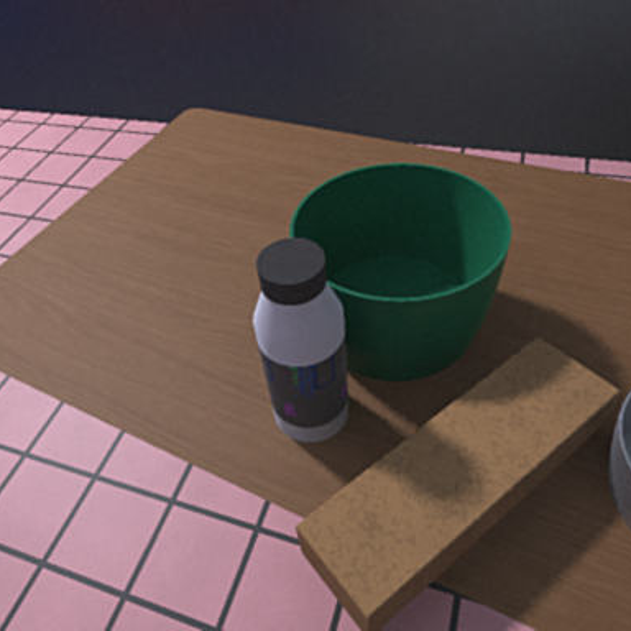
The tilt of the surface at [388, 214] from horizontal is 84 degrees.
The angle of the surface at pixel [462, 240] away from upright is 7 degrees.
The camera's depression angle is 47 degrees.
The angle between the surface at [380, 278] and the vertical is 90 degrees.
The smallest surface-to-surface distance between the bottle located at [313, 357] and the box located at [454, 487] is 4 cm.
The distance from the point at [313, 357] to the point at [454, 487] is 9 cm.
